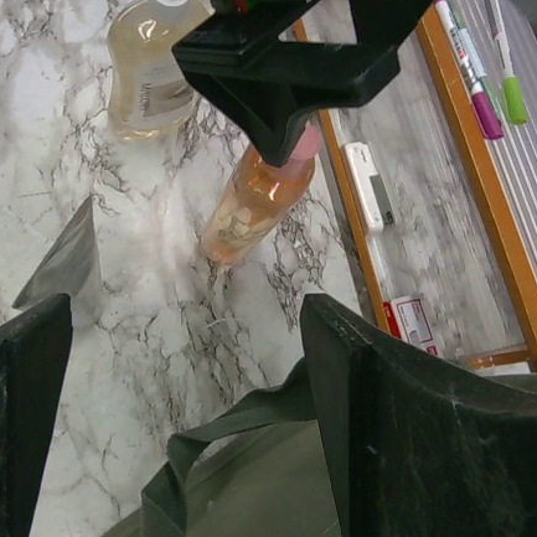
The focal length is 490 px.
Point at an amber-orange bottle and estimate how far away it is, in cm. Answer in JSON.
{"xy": [261, 195], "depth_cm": 33.6}
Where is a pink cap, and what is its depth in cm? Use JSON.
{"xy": [310, 145], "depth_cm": 30.9}
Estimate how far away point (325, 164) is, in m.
0.546
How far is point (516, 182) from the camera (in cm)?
39.5
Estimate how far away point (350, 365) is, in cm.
10.0
